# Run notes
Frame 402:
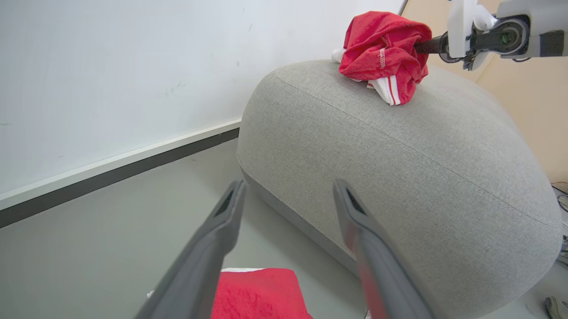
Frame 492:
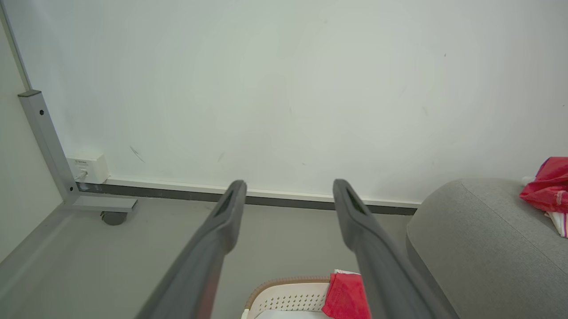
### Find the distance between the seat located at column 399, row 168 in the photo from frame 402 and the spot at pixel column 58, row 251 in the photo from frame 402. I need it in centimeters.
60.0

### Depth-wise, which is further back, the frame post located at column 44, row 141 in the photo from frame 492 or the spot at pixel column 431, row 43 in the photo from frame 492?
spot at pixel column 431, row 43 in the photo from frame 492

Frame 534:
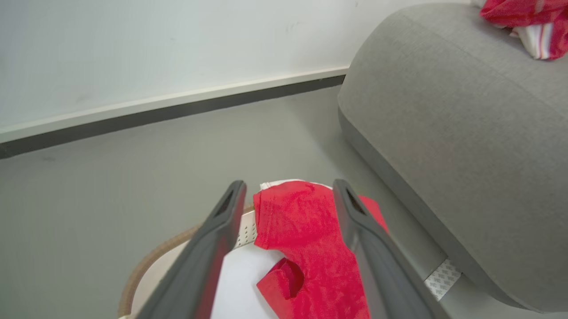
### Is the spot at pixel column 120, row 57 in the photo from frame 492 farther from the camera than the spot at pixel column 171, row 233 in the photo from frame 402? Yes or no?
yes

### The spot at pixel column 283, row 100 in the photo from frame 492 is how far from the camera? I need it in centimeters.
63.3

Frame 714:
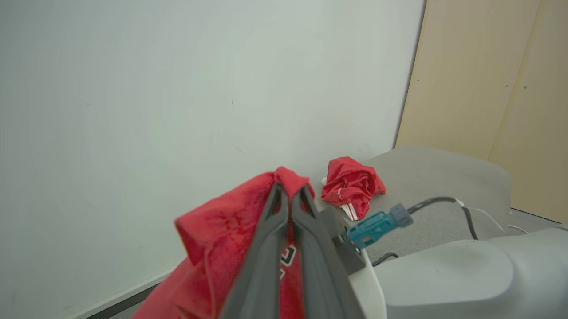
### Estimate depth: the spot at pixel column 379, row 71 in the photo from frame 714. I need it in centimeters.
124.7

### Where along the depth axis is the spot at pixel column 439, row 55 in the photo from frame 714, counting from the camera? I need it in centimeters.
131.4

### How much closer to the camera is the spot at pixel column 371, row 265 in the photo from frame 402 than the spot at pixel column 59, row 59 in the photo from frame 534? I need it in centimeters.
29.9

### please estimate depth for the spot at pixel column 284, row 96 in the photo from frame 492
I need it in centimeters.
62.7

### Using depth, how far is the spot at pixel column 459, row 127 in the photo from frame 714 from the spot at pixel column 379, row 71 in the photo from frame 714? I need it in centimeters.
65.0

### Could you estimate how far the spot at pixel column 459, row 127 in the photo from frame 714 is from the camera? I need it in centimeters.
134.2

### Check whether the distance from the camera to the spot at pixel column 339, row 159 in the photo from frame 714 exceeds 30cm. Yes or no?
yes

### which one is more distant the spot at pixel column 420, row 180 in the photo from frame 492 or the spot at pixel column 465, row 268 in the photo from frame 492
spot at pixel column 420, row 180 in the photo from frame 492

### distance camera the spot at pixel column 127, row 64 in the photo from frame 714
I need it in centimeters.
49.3

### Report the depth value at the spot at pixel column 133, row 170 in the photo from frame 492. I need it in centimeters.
71.7

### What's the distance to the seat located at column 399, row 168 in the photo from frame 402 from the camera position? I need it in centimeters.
30.7

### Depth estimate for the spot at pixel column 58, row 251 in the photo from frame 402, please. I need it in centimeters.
37.3

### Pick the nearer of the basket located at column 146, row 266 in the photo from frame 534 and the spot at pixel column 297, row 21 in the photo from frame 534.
basket located at column 146, row 266 in the photo from frame 534

